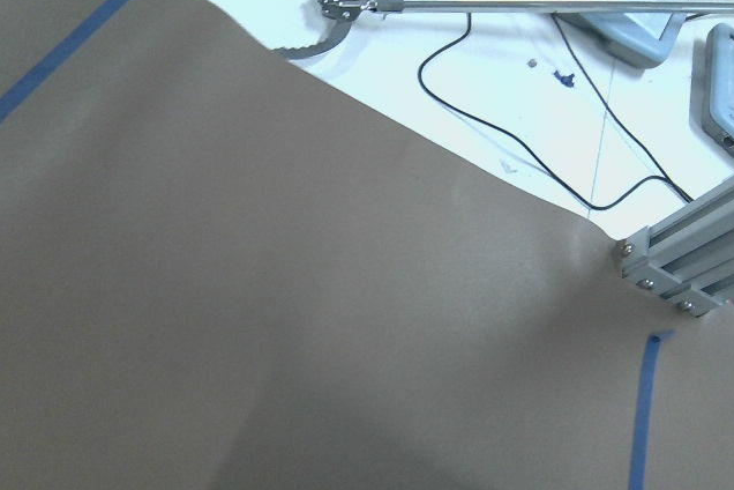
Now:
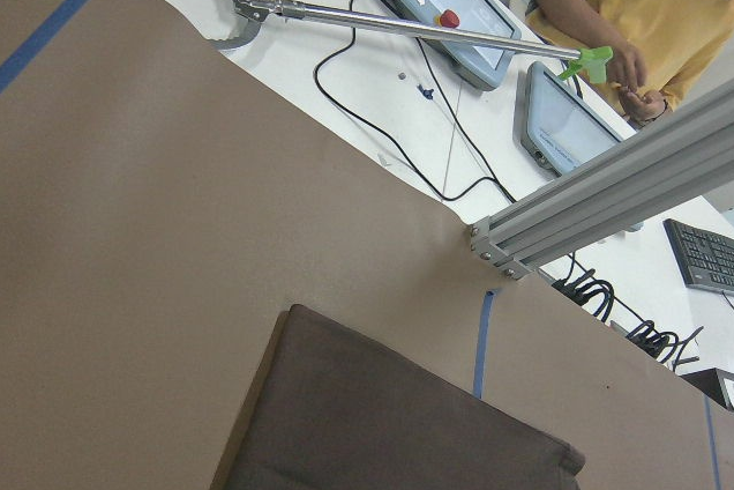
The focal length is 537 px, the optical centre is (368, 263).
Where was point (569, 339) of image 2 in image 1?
out of view
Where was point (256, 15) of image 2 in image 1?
[346, 15]
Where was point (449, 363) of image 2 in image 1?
[590, 445]
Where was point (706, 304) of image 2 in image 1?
out of view
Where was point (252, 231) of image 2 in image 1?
[298, 270]
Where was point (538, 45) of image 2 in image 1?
[718, 0]
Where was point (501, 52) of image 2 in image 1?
[667, 17]
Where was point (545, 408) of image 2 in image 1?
out of view
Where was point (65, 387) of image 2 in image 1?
[29, 488]
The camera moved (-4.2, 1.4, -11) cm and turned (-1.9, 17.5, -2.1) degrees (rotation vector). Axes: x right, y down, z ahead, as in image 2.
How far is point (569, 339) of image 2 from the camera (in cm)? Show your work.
Match in image 1: out of view, so can't triangulate
Estimated depth ≈ 56.2 cm
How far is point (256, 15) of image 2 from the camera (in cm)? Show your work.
Match in image 1: (346, 15)
Lens distortion: small
Corrected for the turn = (346, 15) rotated by (1.9, -17.5, 2.1) degrees = (183, -27)
Parallax in x = 183 - 256 = -73 px
Pixels from centre = 183 - 368 = -185 px
Depth = (focal length · move right - pixels from centre · move ahead) / parallax = (537 · (-4.2) - (-185) · (-11)) / (-73) = (-2255.4 - 2035) / (-73) = -4290.4 / (-73) = 58.8 cm
